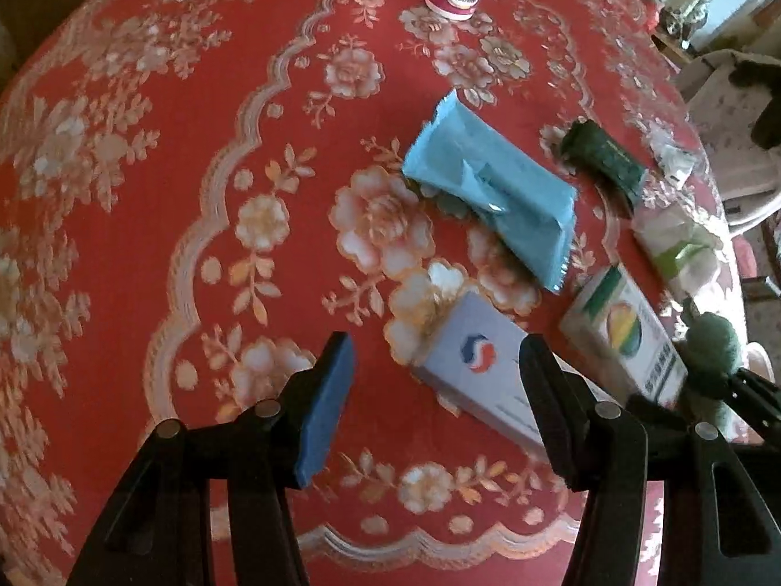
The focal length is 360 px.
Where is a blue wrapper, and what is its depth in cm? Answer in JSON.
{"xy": [458, 155], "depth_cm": 18.6}
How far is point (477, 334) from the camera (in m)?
0.160
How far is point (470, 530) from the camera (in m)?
0.142
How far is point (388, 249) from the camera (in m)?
0.180
